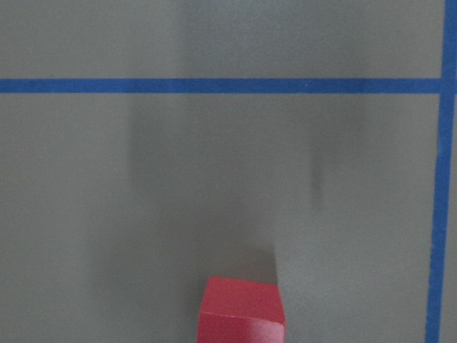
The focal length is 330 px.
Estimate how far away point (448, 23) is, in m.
0.209
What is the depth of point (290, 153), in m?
0.223
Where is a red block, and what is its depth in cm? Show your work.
Position in the image: (241, 311)
Edge pixels: (200, 310), (283, 310)
Apparent size = 283 − 200 = 83 px
Real size ≈ 5.1 cm
Depth = focal length × real size ÷ apparent size = 330 × 5.1 ÷ 83 = 20.3 cm
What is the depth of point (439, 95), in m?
0.214
